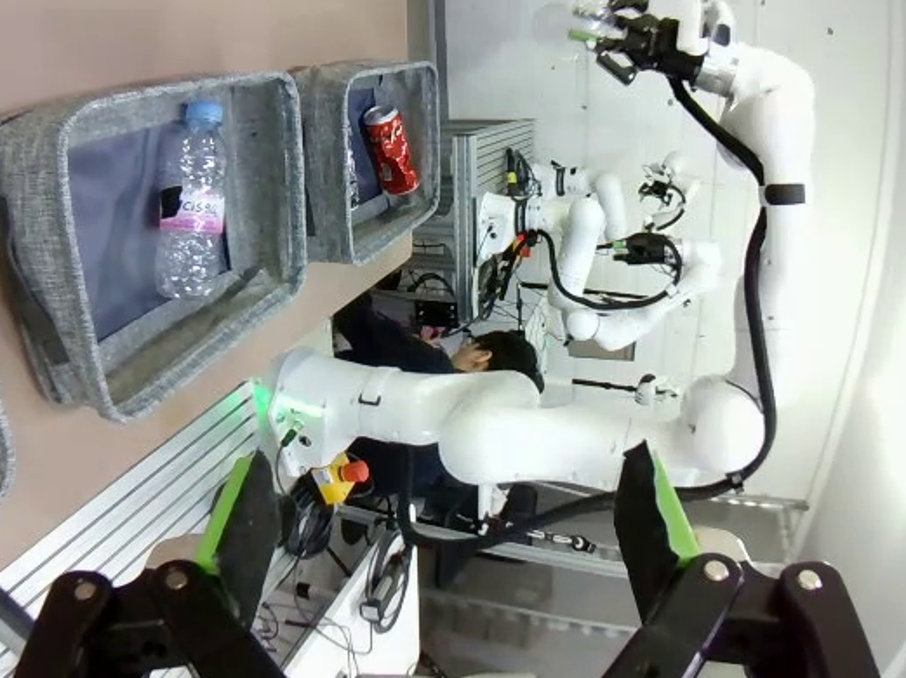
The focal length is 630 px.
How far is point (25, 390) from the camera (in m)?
0.401
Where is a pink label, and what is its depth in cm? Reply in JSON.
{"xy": [202, 209], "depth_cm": 50.3}
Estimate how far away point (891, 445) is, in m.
2.507
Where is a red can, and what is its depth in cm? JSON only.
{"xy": [399, 178], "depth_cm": 89.0}
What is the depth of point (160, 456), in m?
0.751
